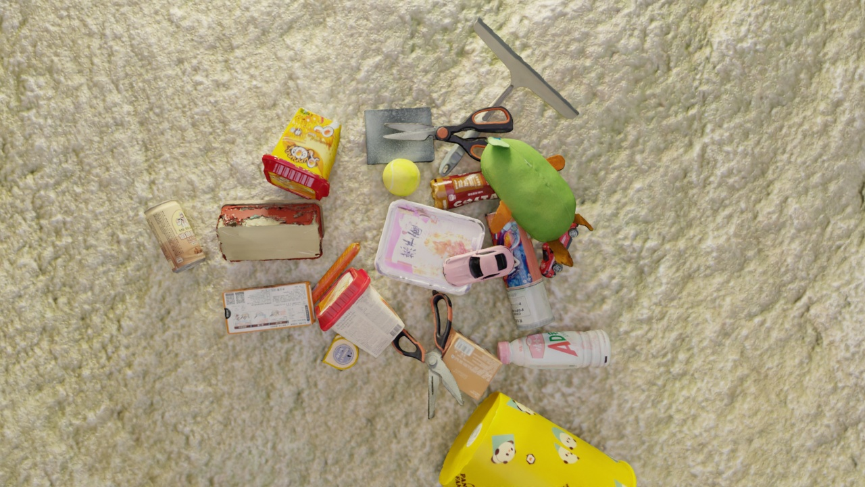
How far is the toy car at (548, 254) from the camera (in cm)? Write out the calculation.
Opposite edges: (573, 223), (549, 278)
Physical span ≈ 10.7 cm
Span in pixels = √((573 − 549)² + (278 − 223)²) = 60 px
Focal length ≈ 620 px
Depth = focal length × physical span ÷ span in pixels = 620 × 10.7 ÷ 60 = 110.6 cm
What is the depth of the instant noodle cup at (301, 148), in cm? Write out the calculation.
Opposite edges: (319, 114), (288, 191)
Physical span ≈ 13.9 cm
Span in pixels = √((319 − 288)² + (191 − 114)²) = 83 px
Depth = focal length × physical span ÷ span in pixels = 620 × 13.9 ÷ 83 = 103.8 cm
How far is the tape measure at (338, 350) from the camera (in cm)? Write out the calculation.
Opposite edges: (350, 341), (335, 368)
Physical span ≈ 5.4 cm
Span in pixels = √((350 − 335)² + (368 − 341)²) = 31 px
Depth = focal length × physical span ÷ span in pixels = 620 × 5.4 ÷ 31 = 108.0 cm
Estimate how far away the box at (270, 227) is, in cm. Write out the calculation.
Opposite edges: (216, 233), (323, 229)
Physical span ≈ 17.9 cm
Span in pixels = √((323 − 216)² + (233 − 229)²) = 107 px
Depth = focal length × physical span ÷ span in pixels = 620 × 17.9 ÷ 107 = 103.7 cm
